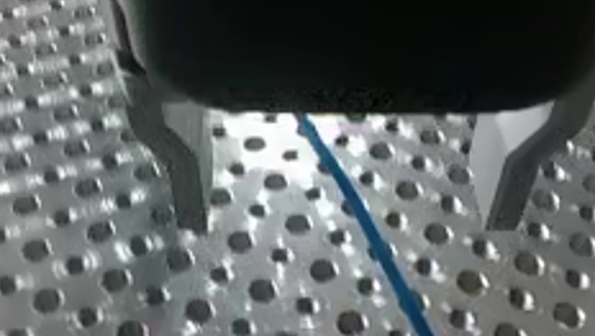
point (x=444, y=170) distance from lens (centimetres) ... 26.8
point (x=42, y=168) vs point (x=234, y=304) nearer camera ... point (x=234, y=304)
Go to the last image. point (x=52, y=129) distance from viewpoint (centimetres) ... 28.0
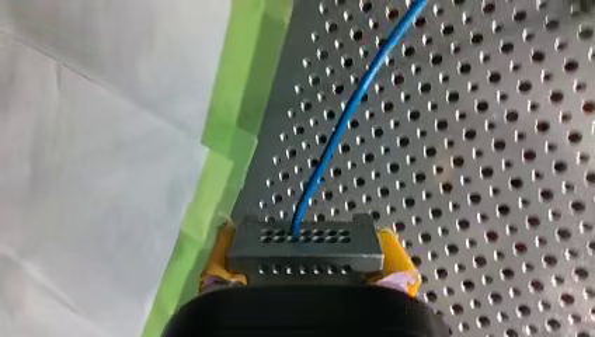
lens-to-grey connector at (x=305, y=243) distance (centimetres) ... 11.6
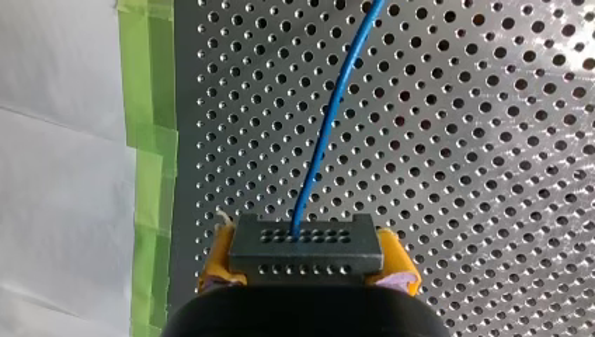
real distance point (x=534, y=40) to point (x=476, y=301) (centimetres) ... 22.4
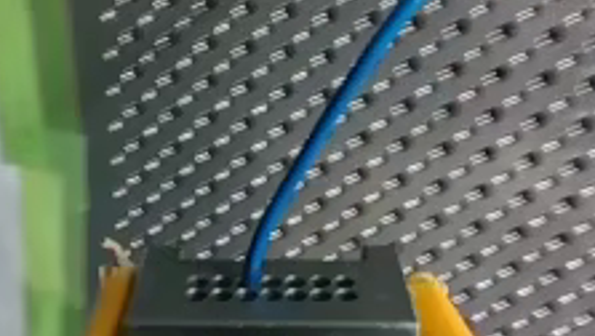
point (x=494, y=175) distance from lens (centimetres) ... 39.4
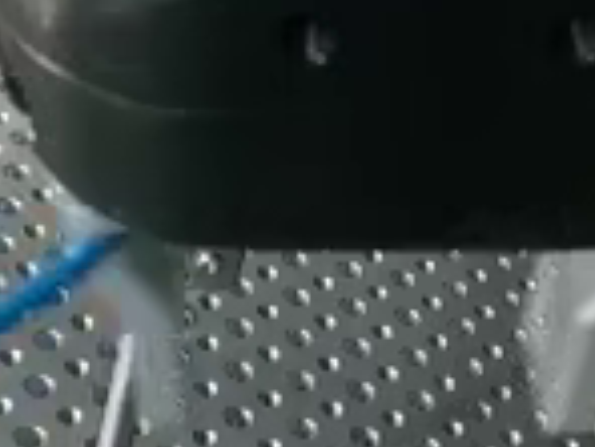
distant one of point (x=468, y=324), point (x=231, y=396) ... point (x=468, y=324)
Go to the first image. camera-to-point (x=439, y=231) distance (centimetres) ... 25.0
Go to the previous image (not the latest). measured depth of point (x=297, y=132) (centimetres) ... 40.6
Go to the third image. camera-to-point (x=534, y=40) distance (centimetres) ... 30.0
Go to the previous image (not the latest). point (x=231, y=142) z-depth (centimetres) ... 41.8
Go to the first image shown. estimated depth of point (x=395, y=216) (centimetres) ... 25.4
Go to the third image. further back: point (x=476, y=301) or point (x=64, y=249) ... point (x=64, y=249)
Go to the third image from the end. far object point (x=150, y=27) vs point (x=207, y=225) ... point (x=207, y=225)
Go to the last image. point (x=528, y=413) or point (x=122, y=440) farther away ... point (x=528, y=413)
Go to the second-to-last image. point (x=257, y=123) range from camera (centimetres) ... 40.9
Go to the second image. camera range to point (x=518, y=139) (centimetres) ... 28.9
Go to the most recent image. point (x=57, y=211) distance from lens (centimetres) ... 41.8
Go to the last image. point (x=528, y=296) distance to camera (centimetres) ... 44.9
